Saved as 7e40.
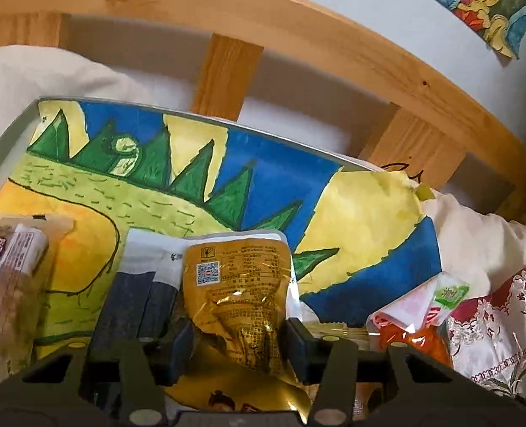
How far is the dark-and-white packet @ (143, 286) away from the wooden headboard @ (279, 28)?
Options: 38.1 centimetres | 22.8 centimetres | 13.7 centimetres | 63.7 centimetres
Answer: 22.8 centimetres
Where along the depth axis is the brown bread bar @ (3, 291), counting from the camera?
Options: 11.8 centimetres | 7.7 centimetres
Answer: 11.8 centimetres
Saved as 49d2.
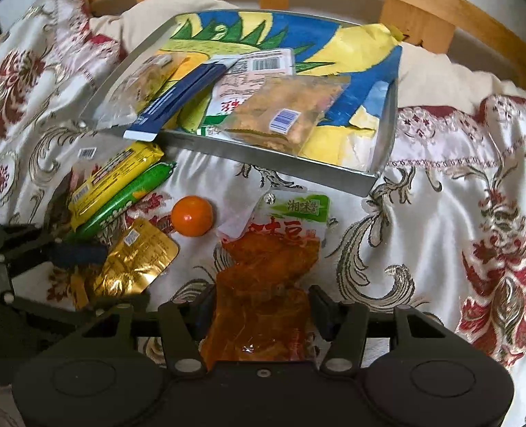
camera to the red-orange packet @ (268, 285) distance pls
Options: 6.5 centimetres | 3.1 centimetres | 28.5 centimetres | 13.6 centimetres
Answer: 13.6 centimetres
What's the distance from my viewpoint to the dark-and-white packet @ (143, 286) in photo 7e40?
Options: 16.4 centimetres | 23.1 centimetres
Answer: 16.4 centimetres
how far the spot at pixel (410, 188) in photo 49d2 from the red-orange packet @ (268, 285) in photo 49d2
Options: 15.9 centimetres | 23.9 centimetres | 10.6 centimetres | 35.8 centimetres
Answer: 15.9 centimetres
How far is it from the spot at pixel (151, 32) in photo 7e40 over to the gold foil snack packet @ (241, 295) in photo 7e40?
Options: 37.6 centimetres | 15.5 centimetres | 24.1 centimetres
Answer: 24.1 centimetres
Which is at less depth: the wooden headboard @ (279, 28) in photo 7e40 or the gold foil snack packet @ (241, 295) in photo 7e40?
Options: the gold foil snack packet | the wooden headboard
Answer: the gold foil snack packet
